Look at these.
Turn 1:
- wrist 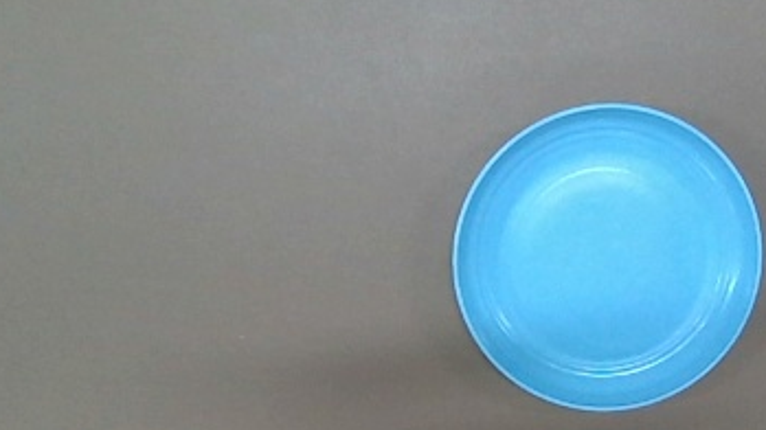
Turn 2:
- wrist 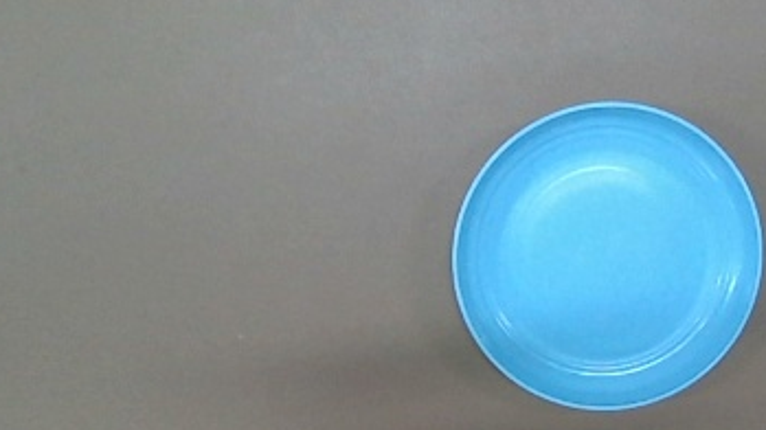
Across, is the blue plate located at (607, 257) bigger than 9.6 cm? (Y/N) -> Y
